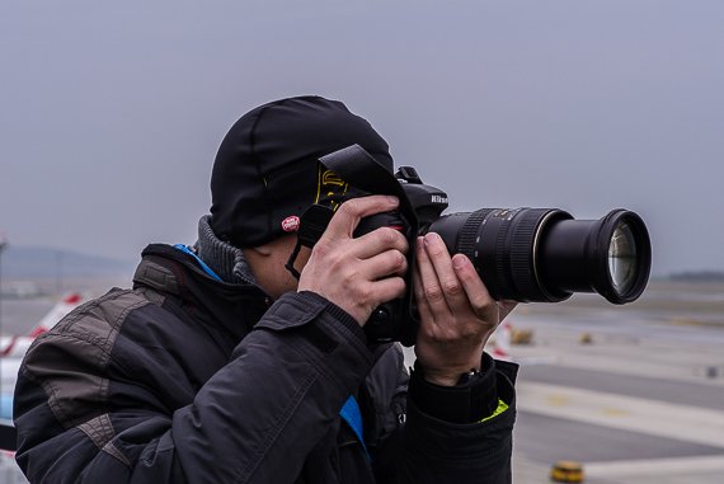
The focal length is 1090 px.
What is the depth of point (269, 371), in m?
0.902
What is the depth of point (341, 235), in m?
0.973
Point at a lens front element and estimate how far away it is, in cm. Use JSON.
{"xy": [623, 258], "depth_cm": 100.1}
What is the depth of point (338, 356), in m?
0.931
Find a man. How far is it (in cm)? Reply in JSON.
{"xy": [273, 341], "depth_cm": 91.7}
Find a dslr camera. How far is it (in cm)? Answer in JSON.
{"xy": [493, 244], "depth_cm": 101.1}
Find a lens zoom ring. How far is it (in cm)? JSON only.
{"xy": [526, 252], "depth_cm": 100.5}
